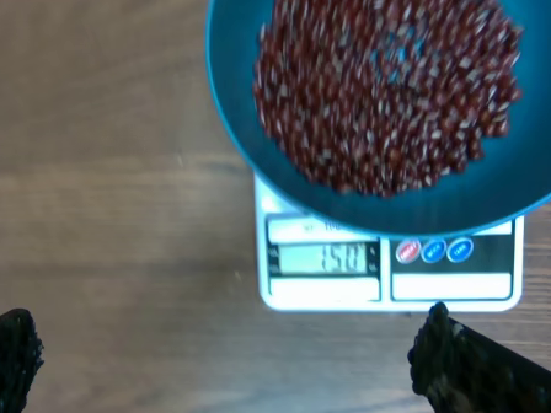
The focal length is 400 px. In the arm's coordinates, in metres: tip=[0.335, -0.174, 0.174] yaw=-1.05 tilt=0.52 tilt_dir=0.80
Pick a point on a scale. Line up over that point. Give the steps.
Scale: at (335, 269)
Spot straight below the gripper: (271, 257)
Gap right in the picture ≈ 0.040 m
Gap up in the picture ≈ -0.007 m
Picture right, in the arm's axes = (cos(yaw), sin(yaw)) = (cos(-1.05), sin(-1.05)) = (0.498, -0.867)
Picture up, in the arm's axes = (-sin(yaw), cos(yaw)) = (0.867, 0.498)
Move = gap right × picture right + gap up × picture up = 0.040 × (0.498, -0.867) + (-0.007) × (0.867, 0.498) = (0.014, -0.038) m
Goal = tip + move = (0.335, -0.174) + (0.014, -0.038) = (0.349, -0.212) m
Length of the move = √(0.014² + (-0.038)²) = 0.040 m
Lined up to begin with (within 0.02 m)? 0.040 ≥ 0.02, so no
